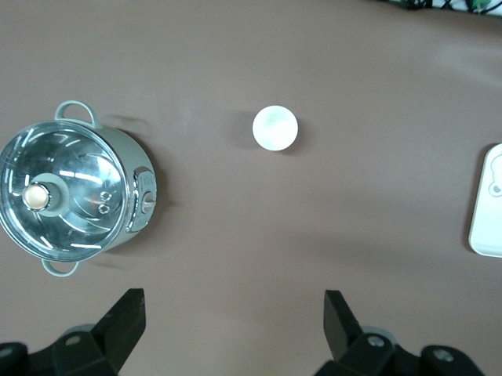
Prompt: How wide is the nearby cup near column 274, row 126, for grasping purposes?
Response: 3.1 inches.

